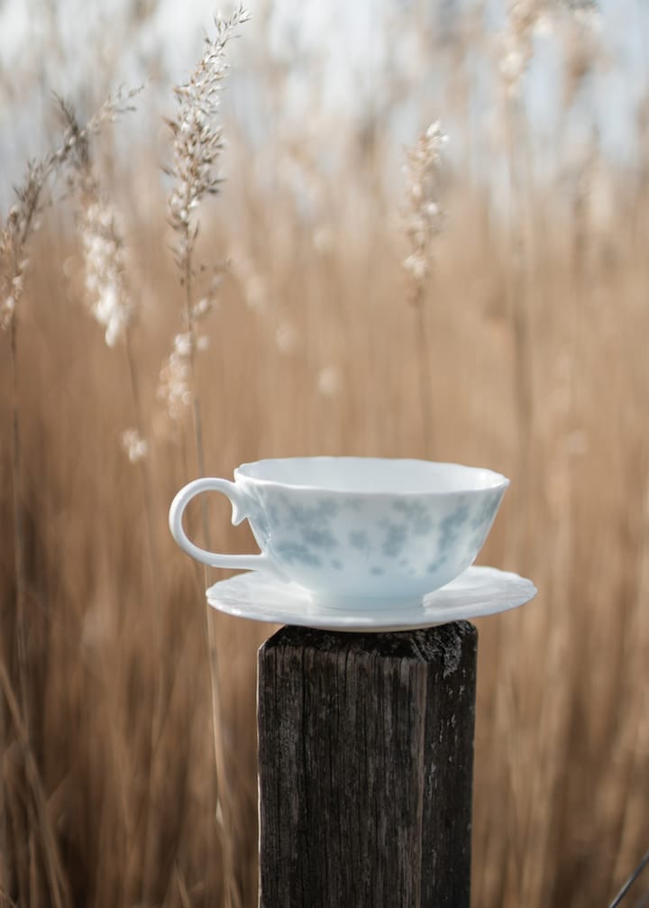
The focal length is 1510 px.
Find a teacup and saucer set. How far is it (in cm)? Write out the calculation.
Position in the image: (360, 544)
Endpoints: (171, 530), (531, 582)
Apparent size = sqrt((531 - 171)^2 + (582 - 530)^2) = 364 px
Actual size: about 15.8 cm
Distance from the camera = focal length * actual size / apparent size = 1510 * 15.8 / 364 = 65.5 cm
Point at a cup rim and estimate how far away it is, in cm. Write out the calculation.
Position in the image: (373, 493)
Endpoints: (234, 472), (509, 482)
Apparent size = sqrt((509 - 234)^2 + (482 - 472)^2) = 275 px
Actual size: about 12.2 cm
Distance from the camera = focal length * actual size / apparent size = 1510 * 12.2 / 275 = 67.0 cm
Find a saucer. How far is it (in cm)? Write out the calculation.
Position in the image: (431, 610)
Endpoints: (211, 605), (534, 594)
Apparent size = sqrt((534 - 211)^2 + (605 - 594)^2) = 323 px
Actual size: about 14.2 cm
Distance from the camera = focal length * actual size / apparent size = 1510 * 14.2 / 323 = 66.4 cm
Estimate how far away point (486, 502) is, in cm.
66.6
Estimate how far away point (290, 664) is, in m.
0.66
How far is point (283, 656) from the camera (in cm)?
66.1
